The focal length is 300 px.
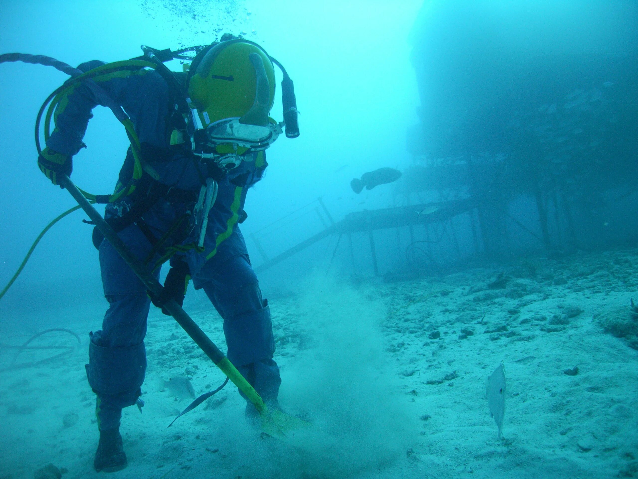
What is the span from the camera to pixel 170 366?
11.8 feet

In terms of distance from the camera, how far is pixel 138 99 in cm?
177

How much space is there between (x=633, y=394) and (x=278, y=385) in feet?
5.62

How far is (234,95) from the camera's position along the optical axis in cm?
163

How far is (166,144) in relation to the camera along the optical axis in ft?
5.69

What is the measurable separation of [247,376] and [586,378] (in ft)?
6.02

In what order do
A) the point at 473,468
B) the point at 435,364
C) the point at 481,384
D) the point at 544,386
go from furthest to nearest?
1. the point at 435,364
2. the point at 481,384
3. the point at 544,386
4. the point at 473,468

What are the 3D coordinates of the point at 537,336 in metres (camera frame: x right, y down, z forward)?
(1.73, 0.77, 2.37)

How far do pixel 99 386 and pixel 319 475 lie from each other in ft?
4.21

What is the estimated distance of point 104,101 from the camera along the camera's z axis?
1741mm

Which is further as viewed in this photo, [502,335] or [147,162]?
[502,335]

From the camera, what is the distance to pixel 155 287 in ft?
5.31

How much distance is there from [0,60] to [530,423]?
11.6 ft

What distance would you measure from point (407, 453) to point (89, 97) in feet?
8.61

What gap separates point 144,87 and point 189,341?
13.4 feet

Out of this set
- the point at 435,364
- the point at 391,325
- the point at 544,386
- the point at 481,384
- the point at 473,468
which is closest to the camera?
the point at 473,468

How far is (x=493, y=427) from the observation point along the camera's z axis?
1410 millimetres

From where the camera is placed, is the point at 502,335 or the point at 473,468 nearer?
the point at 473,468

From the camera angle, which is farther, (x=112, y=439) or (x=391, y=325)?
(x=391, y=325)

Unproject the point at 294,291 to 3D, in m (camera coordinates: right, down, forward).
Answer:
(-0.92, 2.00, 11.47)

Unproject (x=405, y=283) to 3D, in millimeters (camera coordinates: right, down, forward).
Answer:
(2561, 1290, 8867)

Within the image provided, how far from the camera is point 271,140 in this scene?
1.67 meters

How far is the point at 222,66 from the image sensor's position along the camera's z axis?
65.2 inches
